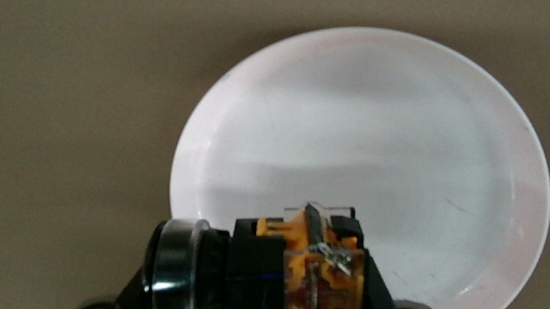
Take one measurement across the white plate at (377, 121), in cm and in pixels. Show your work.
True size ≈ 18.1 cm
Opposite edges: (209, 90), (547, 229)
Size in pixels = √((547 − 209)² + (229 − 90)²) = 365 px
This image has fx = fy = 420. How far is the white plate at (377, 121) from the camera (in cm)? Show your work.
Depth = focal length × true size / size in pixels = 420 × 18.1 / 365 = 20.8 cm
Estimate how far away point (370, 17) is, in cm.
19.4
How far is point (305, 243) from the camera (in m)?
0.126
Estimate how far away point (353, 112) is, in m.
0.206
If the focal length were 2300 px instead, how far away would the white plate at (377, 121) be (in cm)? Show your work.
Depth = focal length × true size / size in pixels = 2300 × 18.1 / 365 = 114.1 cm
